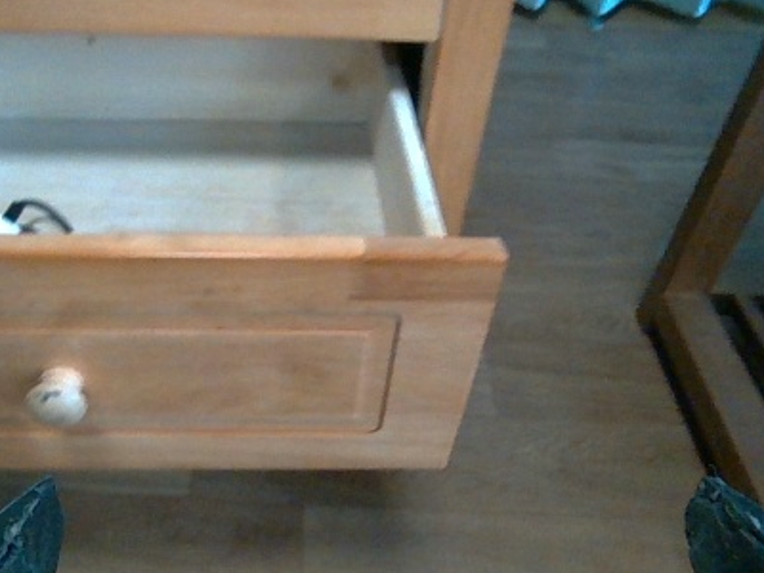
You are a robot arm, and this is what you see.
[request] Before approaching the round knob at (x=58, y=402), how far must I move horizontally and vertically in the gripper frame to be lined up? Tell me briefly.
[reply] It's 10.8 cm left and 11.7 cm down.
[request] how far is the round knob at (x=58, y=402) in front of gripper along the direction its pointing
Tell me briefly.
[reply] Something like 18.1 cm.
